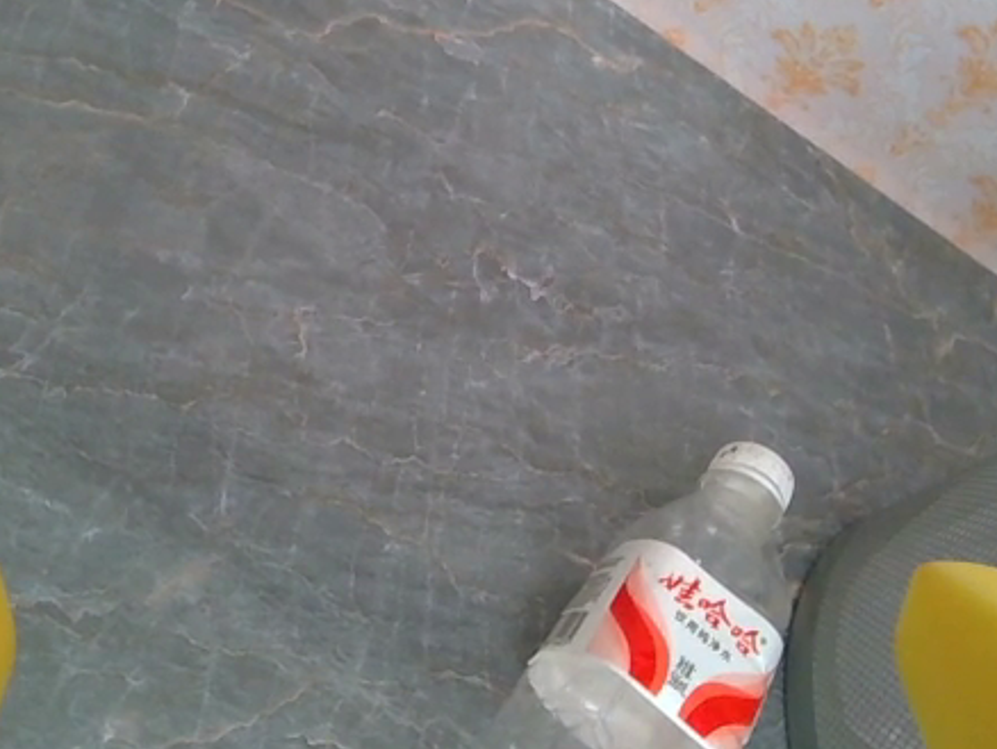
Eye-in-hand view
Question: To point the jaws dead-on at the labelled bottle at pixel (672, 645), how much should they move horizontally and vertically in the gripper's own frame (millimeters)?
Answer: right by 68 / down by 151

